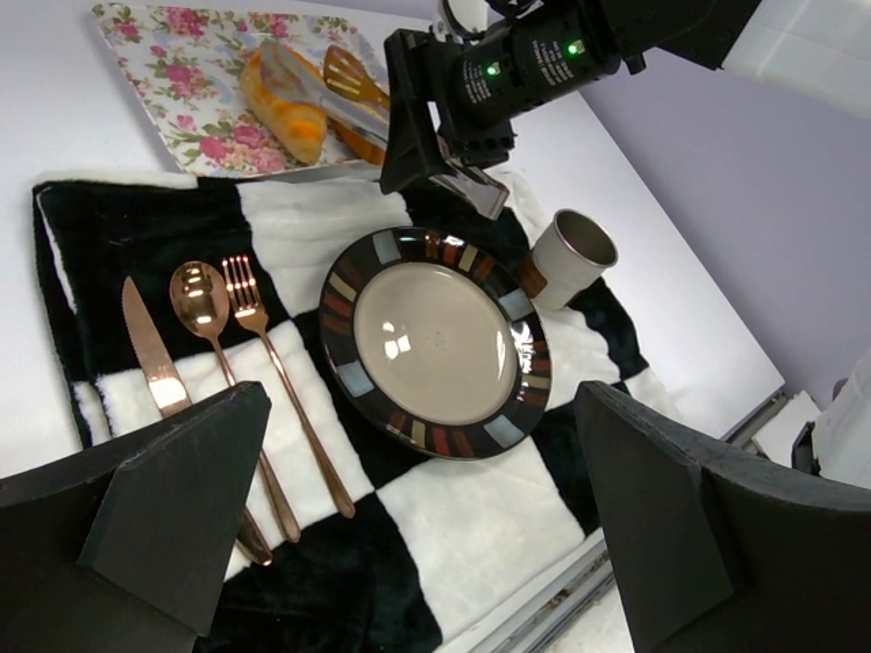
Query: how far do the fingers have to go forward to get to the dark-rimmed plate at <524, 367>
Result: 0.204 m
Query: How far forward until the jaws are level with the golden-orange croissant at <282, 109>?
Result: 0.390 m
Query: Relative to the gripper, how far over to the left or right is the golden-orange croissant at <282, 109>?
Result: left 0.139 m
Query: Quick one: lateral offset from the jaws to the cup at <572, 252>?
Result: right 0.132 m
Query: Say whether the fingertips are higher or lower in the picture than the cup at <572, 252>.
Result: lower
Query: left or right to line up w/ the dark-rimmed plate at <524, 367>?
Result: right
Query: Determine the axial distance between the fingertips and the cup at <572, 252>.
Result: 0.294 m
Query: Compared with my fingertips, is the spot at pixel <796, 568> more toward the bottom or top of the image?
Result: bottom
